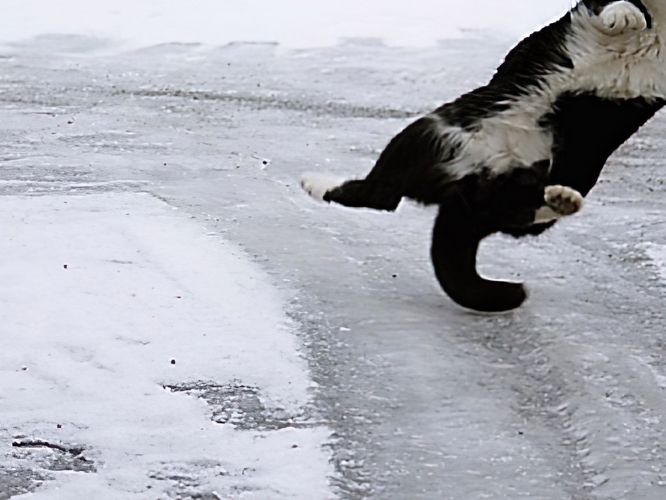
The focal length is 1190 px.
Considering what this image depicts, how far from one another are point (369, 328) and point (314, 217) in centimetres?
108

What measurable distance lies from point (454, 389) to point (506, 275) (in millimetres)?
938

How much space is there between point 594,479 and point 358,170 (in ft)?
8.66

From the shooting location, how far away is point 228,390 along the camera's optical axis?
292cm

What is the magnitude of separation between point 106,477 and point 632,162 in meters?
3.64

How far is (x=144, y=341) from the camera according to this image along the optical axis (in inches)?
124

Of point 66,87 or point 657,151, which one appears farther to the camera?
point 66,87

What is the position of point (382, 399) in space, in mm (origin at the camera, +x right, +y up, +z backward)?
(122, -371, -2941)

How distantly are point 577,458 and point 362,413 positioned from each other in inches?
20.4

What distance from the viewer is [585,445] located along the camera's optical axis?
2.74m

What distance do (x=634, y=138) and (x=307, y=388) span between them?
11.6 ft

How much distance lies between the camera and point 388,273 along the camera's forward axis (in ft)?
12.6

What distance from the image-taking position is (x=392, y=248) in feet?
13.5

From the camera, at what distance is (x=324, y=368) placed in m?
3.10

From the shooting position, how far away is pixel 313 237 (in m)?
4.15

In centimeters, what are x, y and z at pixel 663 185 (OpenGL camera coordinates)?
(142, 28, -508)

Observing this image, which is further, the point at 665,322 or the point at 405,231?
the point at 405,231

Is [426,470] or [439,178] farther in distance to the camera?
[439,178]

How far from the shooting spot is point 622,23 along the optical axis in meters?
3.22

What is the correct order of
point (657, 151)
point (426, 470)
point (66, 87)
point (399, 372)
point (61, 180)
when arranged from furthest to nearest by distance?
point (66, 87) → point (657, 151) → point (61, 180) → point (399, 372) → point (426, 470)

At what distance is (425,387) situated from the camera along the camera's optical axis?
3026mm

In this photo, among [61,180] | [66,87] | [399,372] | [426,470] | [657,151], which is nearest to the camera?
[426,470]

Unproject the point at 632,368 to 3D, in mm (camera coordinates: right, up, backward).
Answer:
(793, -314, -3144)
